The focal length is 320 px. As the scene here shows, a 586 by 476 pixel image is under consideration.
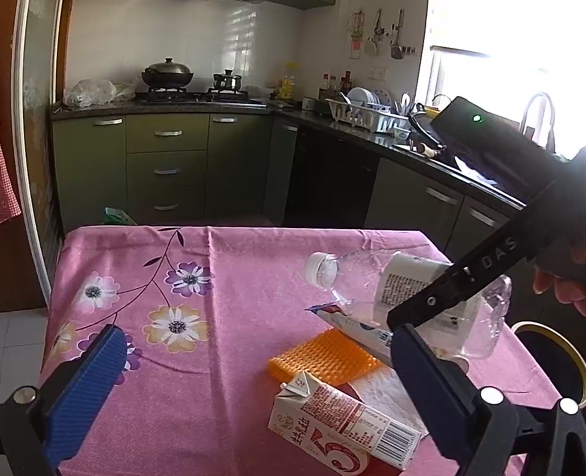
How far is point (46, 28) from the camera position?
0.94 metres

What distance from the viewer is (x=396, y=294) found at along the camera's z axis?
21.6 cm

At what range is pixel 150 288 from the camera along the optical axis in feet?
1.21

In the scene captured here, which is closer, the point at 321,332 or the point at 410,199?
the point at 321,332

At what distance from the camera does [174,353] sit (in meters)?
0.29

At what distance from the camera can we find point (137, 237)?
42.8 centimetres

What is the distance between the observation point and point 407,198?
113.7cm

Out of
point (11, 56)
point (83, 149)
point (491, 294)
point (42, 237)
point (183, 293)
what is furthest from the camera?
point (83, 149)

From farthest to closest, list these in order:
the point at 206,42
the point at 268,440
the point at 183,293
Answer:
the point at 206,42 > the point at 183,293 > the point at 268,440

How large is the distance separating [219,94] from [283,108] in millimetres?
420

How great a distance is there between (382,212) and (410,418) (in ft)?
3.49

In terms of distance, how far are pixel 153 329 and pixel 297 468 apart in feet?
0.67

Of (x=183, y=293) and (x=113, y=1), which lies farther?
(x=113, y=1)

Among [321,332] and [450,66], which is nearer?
[321,332]

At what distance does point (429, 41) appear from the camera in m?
1.47

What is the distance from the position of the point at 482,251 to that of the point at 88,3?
2.33 meters

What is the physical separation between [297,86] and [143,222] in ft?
4.99

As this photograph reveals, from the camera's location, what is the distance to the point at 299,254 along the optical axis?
494mm

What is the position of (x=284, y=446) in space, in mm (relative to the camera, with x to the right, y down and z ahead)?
(-2, 171, 224)

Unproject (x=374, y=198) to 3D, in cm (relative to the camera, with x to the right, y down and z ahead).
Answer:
(33.6, -16.2, 128.2)

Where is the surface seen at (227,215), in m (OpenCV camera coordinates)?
(-0.411, -0.145, 2.012)

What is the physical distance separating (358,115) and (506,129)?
1579 mm

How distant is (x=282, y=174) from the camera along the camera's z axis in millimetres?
1858
